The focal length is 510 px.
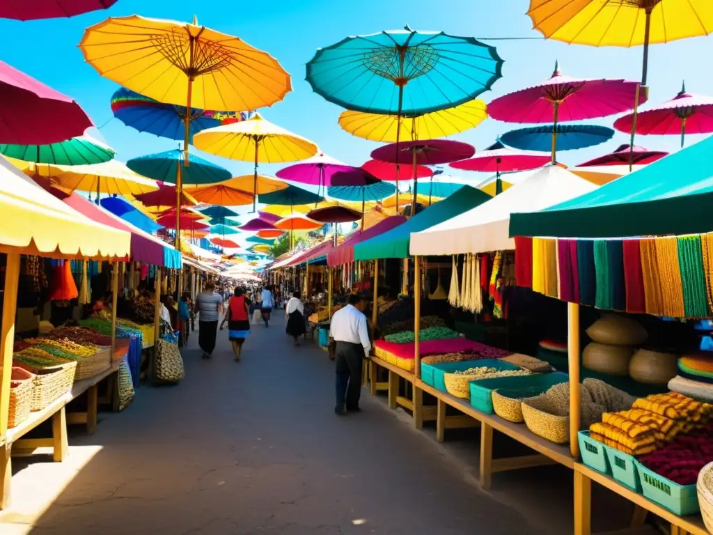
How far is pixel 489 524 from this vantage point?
12.5 ft

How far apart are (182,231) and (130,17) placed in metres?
20.9

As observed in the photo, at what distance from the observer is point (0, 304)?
7.39 metres

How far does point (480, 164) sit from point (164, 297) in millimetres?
7550

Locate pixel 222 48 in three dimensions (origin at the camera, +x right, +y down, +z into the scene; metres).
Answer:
(-1.61, -2.63, 6.16)

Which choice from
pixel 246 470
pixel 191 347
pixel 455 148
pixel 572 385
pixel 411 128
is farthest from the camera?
pixel 191 347

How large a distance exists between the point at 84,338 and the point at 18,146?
3.22m

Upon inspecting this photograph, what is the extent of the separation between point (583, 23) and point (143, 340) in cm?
795

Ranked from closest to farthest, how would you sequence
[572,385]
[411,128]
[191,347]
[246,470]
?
[572,385], [246,470], [411,128], [191,347]

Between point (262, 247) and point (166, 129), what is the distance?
38317 millimetres

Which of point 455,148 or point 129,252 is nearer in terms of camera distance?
point 129,252

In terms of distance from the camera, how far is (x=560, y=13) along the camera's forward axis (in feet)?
19.1

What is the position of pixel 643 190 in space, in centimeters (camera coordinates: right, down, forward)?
(165, -44, 294)

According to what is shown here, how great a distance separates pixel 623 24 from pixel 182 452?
22.8 feet

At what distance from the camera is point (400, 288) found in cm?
1146

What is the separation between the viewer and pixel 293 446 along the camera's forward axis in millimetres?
5496

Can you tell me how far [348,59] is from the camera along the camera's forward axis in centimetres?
720

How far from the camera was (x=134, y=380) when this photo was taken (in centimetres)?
796

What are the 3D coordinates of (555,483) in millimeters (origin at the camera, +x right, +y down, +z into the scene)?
(1773, 1921, 4551)

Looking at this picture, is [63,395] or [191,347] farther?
[191,347]

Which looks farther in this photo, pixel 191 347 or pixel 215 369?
pixel 191 347

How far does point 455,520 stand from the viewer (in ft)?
12.7

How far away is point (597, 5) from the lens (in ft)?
19.1
